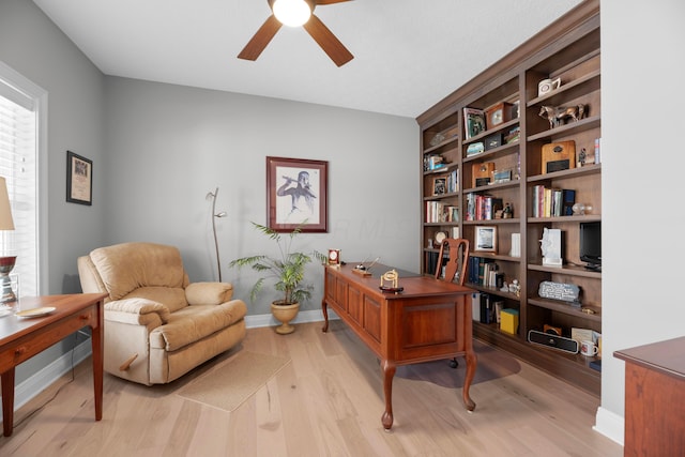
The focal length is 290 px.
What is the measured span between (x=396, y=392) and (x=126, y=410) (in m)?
1.74

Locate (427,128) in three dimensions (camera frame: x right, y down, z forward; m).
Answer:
(1.17, -1.37, 3.93)

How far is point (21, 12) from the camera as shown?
73.3 inches

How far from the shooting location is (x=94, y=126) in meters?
2.74

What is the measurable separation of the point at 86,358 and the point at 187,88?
281 cm

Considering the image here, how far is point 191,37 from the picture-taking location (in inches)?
92.3

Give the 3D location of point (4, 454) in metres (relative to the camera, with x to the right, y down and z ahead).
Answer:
(-1.70, 1.14, 1.44)

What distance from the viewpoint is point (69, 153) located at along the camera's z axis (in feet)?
7.70

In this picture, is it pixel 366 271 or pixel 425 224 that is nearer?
pixel 366 271

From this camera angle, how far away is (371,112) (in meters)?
3.81

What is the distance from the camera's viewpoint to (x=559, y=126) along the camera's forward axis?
7.50ft

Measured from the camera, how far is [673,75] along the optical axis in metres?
1.36

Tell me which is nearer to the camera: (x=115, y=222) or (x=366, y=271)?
(x=366, y=271)

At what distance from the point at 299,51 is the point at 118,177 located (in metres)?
2.24

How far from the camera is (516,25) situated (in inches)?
86.1

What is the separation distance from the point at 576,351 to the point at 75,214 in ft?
13.9

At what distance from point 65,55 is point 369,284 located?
3.04 metres

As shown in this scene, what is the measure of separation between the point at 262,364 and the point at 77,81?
2.91 metres

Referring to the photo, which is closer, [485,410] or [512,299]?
[485,410]

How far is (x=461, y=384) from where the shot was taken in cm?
211

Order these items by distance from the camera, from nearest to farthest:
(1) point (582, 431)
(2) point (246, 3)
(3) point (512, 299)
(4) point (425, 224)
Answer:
(1) point (582, 431)
(2) point (246, 3)
(3) point (512, 299)
(4) point (425, 224)

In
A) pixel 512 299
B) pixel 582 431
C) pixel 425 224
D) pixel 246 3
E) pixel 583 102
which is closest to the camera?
pixel 582 431

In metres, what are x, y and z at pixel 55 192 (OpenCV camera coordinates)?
(-2.22, -0.28, 2.20)
